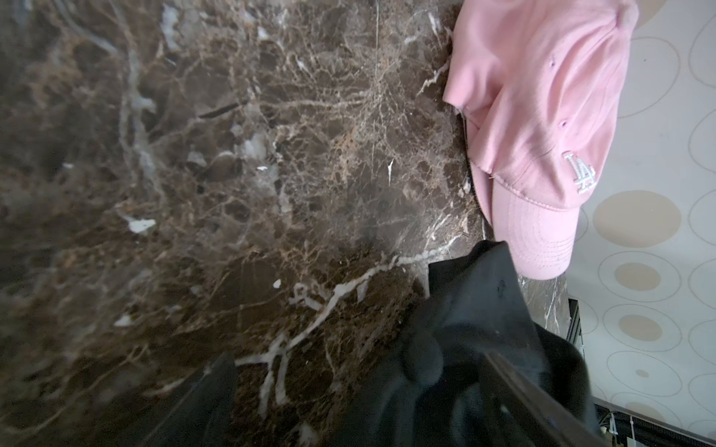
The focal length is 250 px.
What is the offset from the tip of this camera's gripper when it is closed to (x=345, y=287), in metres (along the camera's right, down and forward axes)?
(-0.005, -0.015, 0.052)

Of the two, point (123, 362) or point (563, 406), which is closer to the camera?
point (123, 362)

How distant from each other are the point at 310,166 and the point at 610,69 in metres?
0.250

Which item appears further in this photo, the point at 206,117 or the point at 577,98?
the point at 577,98

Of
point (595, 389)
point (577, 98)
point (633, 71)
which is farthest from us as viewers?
point (595, 389)

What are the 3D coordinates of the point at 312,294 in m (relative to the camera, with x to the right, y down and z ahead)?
(-0.023, 0.036, 0.134)

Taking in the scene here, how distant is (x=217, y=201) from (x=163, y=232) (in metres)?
0.022

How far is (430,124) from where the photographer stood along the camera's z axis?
20.7 cm

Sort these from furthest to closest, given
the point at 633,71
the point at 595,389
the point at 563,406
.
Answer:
the point at 595,389 > the point at 633,71 > the point at 563,406

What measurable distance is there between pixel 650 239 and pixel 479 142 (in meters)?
0.482

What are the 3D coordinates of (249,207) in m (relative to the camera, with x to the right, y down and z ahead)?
(-0.048, -0.006, 0.114)

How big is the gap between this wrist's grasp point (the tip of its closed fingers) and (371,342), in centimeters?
6.9

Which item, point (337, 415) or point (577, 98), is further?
point (577, 98)

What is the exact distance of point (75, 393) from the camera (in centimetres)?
7.9

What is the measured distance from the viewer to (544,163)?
0.203m

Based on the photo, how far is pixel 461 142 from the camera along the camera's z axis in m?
0.238

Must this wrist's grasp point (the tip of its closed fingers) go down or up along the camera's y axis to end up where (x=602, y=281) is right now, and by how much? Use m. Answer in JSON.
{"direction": "down", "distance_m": 0.063}

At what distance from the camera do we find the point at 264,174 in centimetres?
11.8

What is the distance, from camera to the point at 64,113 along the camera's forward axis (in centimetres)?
7.8

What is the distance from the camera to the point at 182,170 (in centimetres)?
9.8

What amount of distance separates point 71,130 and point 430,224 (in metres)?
0.199

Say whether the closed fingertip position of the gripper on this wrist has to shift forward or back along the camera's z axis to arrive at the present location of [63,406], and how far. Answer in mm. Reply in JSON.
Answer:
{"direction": "back", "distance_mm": 18}

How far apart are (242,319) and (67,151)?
0.080 metres

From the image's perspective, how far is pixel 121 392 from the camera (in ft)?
0.280

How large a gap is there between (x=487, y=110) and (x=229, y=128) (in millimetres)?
200

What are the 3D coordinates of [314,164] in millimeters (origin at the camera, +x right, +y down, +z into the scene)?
(-22, -30, 135)

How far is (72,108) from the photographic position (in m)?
0.080
